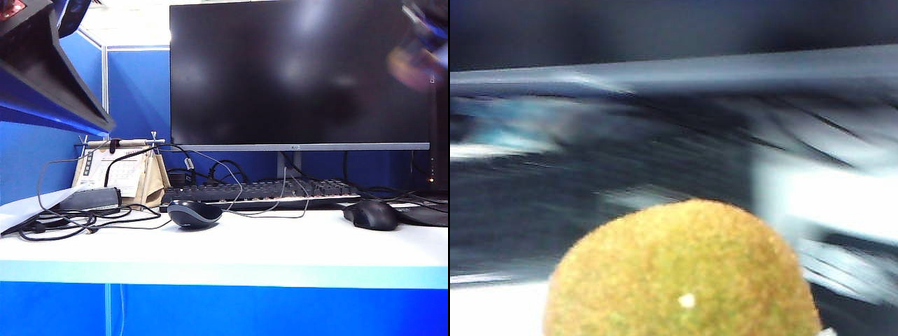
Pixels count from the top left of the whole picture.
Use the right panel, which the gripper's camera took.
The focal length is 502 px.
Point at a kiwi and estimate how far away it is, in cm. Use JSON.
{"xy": [681, 321], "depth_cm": 8.3}
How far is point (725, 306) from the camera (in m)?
0.09
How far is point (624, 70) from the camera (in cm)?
40.2
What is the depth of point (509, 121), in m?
0.54
